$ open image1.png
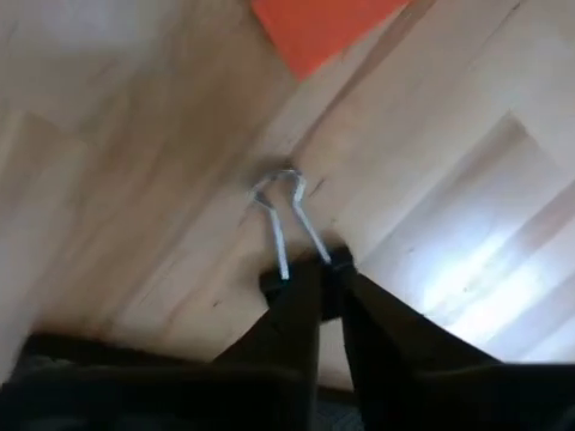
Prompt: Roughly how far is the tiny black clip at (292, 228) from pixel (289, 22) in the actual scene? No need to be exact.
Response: about 56 millimeters

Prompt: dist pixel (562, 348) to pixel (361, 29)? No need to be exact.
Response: about 188 millimeters

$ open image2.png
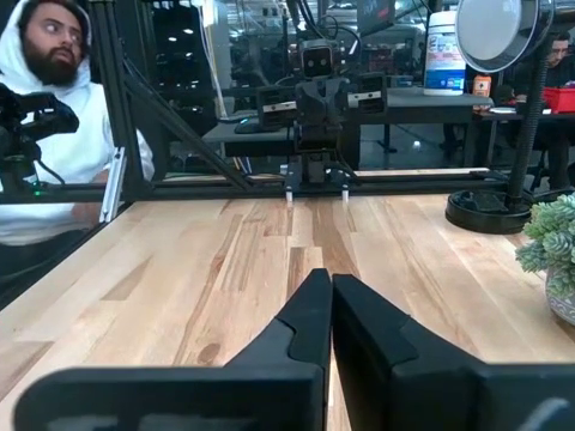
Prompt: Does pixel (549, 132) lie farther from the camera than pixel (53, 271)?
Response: yes

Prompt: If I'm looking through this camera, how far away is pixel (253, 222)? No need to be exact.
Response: about 652 millimeters

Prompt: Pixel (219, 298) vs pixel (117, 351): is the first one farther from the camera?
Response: yes

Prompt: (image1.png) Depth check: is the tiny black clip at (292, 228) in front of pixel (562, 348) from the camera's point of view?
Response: yes

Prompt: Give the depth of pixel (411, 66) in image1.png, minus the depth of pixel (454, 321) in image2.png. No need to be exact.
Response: -284 millimeters

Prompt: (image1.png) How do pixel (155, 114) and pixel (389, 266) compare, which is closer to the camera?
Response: pixel (155, 114)

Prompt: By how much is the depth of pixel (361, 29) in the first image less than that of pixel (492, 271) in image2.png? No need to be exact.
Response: 379 millimeters

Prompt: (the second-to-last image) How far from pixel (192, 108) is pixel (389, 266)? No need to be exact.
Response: about 83 millimeters

